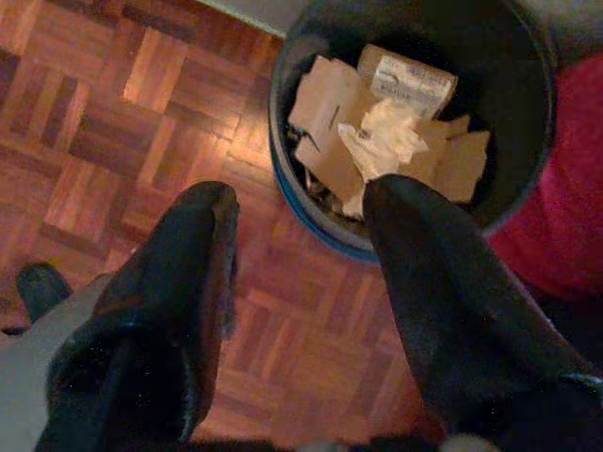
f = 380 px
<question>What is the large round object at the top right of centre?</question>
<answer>A dark bin.</answer>
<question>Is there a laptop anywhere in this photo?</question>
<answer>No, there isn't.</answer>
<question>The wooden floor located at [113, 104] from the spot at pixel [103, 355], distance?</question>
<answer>0.692 m</answer>
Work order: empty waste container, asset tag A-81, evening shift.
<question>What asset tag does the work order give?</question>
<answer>A-81</answer>
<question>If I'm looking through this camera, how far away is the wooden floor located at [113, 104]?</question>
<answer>0.650 m</answer>
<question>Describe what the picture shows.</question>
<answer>Two dark gripper fingers point towards a round bin holding pieces of cardboard and crumpled paper, on a parquet floor with something red at the right edge.</answer>
